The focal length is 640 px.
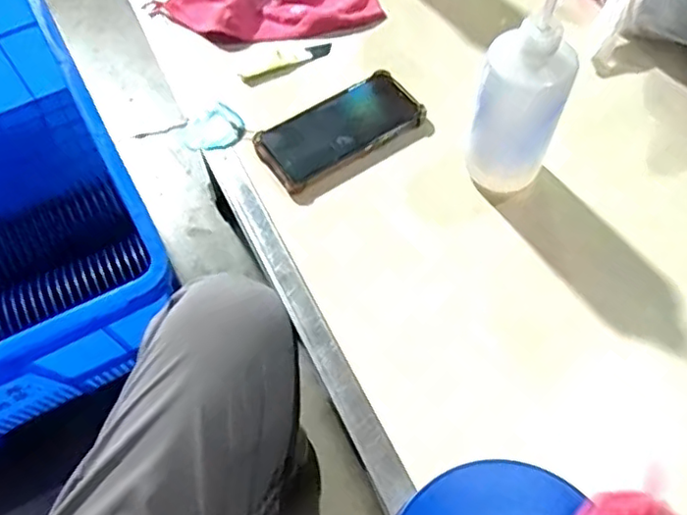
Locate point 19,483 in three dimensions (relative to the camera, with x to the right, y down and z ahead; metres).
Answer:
(-0.500, 0.348, 0.980)

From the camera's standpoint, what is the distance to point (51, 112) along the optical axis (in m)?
1.133

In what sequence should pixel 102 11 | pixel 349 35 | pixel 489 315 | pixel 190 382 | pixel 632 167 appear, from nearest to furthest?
pixel 190 382 → pixel 489 315 → pixel 632 167 → pixel 349 35 → pixel 102 11

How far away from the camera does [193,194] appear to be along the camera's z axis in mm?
1180

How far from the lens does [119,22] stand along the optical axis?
1.424 metres

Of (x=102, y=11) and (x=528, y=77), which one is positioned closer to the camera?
(x=528, y=77)

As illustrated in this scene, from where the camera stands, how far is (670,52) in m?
0.678

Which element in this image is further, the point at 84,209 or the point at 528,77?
the point at 84,209

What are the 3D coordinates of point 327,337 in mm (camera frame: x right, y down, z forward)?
(-13, 67, 526)

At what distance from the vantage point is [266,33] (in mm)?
703

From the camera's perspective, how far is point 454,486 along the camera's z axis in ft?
1.456

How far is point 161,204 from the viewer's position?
3.887 ft

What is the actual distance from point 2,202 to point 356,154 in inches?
30.19

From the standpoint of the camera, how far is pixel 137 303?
0.670 meters

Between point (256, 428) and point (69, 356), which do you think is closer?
point (256, 428)

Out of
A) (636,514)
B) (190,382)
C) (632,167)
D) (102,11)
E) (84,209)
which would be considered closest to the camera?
(636,514)

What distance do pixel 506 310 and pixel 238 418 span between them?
24.2 centimetres

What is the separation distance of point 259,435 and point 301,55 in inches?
16.02

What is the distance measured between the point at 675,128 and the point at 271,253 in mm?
418

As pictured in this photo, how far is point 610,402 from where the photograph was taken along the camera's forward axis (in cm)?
50.0

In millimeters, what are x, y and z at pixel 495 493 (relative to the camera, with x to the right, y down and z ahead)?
(105, 164, 441)

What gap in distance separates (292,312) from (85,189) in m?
0.518

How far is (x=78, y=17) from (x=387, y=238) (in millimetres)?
1174
